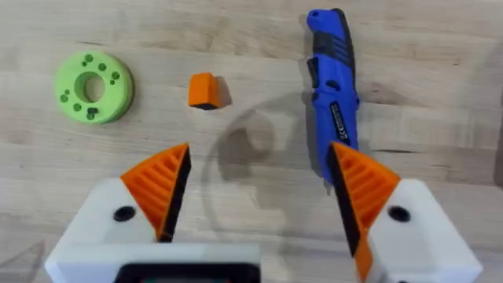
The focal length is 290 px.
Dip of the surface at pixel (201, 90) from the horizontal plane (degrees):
42 degrees
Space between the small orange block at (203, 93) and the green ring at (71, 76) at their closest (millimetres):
92 mm
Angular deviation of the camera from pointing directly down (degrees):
4 degrees
